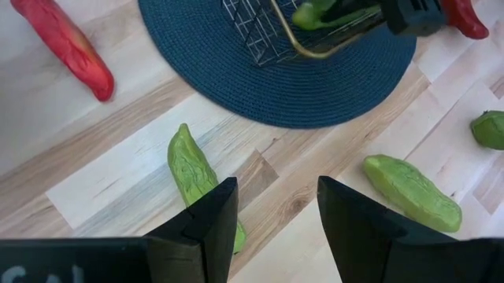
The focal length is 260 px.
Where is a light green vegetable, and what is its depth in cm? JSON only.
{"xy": [396, 178], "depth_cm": 27.2}
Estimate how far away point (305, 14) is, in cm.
28.7
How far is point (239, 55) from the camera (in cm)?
30.2
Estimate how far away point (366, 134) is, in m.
0.318
